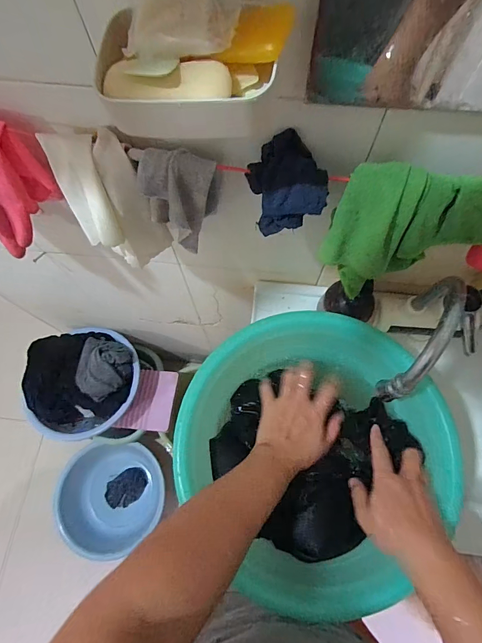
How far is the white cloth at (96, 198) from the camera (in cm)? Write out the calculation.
Edge pixels: (68, 133), (142, 267)
Physical size ≈ 17.0 cm
Size in pixels = sqrt((142 - 68)^2 + (267 - 133)^2) = 153 px
Focal length ≈ 350 px
Distance = focal length * physical size / size in pixels = 350 * 17.0 / 153 = 38.9 cm
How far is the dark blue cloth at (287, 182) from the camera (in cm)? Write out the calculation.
Edge pixels: (275, 135), (299, 227)
Physical size ≈ 9.8 cm
Size in pixels = sqrt((299 - 275)^2 + (227 - 135)^2) = 95 px
Distance = focal length * physical size / size in pixels = 350 * 9.8 / 95 = 36.1 cm
